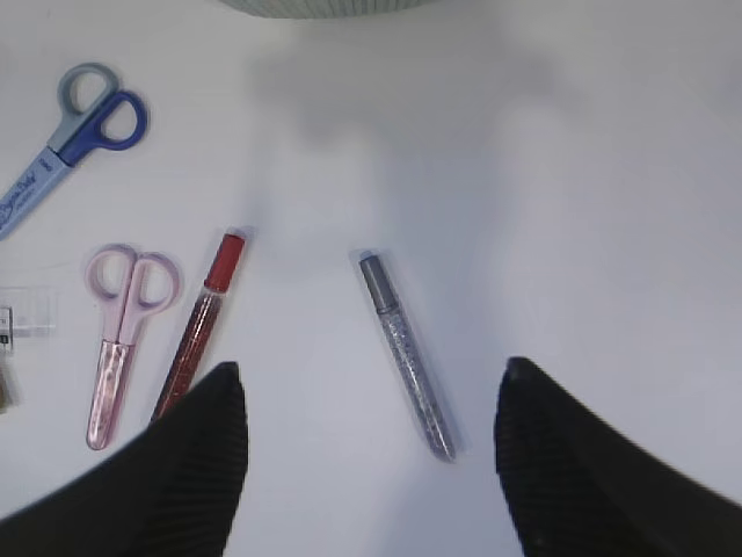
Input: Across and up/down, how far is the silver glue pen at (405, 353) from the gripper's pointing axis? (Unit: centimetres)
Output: right: 2.5 cm and down: 11.3 cm
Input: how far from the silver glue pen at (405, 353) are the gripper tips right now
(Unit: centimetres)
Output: 21.0 cm
